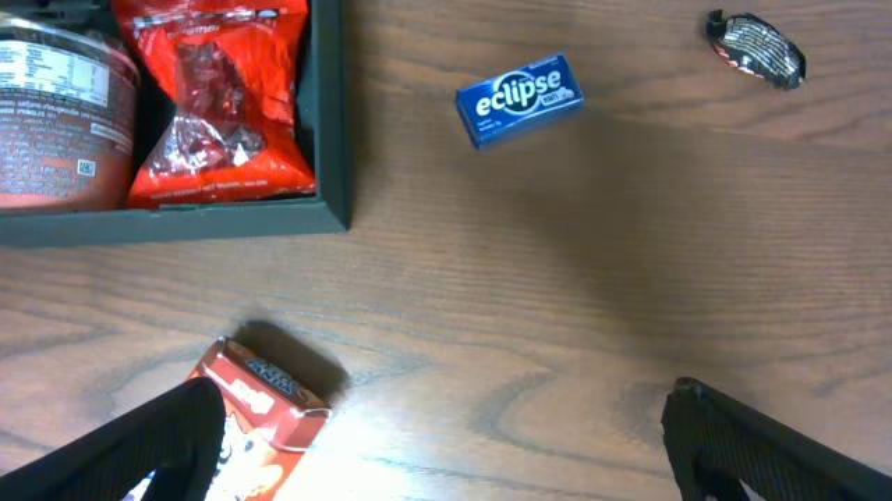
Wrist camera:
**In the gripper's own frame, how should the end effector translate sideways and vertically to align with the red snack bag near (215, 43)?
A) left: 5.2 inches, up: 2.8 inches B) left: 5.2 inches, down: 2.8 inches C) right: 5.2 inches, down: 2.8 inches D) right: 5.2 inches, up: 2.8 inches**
A)

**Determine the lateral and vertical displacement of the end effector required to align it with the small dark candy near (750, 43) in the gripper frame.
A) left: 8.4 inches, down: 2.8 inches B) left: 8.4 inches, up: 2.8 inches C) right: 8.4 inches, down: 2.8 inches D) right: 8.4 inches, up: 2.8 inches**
D)

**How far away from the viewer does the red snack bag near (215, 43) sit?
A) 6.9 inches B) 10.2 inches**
B)

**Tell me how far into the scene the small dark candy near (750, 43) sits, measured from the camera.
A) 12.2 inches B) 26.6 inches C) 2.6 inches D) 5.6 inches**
A)

